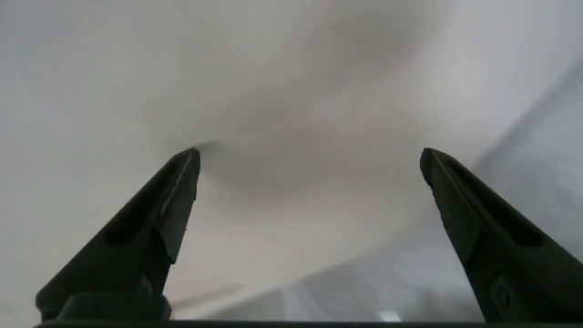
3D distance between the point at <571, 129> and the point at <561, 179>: 3.6 in
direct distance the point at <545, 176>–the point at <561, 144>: 2.5 in
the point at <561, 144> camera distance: 21.4 in
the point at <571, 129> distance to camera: 21.1 in
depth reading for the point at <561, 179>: 21.3 in
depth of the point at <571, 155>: 21.1 in
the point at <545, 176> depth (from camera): 21.9 in
